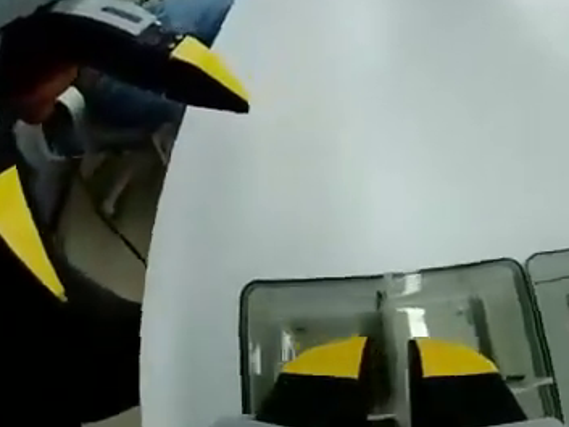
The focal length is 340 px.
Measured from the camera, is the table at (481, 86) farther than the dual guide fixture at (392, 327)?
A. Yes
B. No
A
